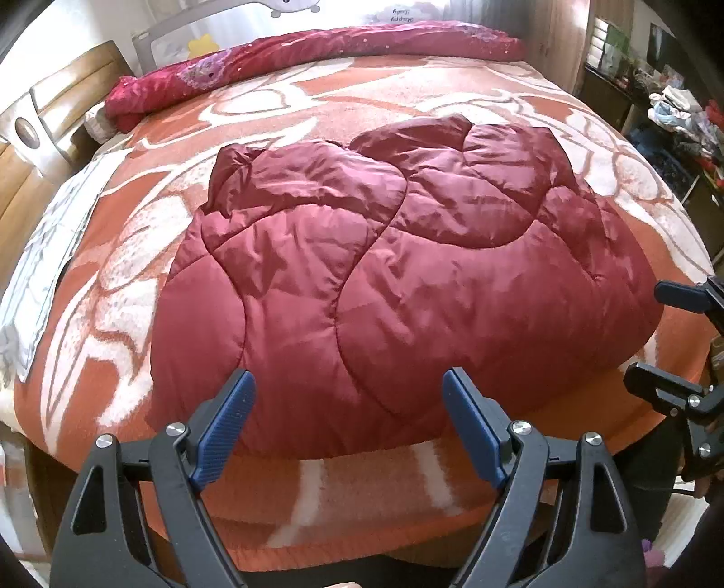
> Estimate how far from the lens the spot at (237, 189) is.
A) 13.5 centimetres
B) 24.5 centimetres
B
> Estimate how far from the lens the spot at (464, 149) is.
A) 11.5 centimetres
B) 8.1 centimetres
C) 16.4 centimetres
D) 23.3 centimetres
D
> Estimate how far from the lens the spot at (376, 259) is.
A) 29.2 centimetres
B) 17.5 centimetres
B
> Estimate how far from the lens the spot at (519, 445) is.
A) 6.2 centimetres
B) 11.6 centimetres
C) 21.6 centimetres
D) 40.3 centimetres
A
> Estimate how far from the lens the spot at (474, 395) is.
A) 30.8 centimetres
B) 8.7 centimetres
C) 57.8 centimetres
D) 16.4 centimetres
B
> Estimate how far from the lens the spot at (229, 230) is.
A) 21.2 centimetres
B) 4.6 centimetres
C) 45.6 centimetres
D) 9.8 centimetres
A
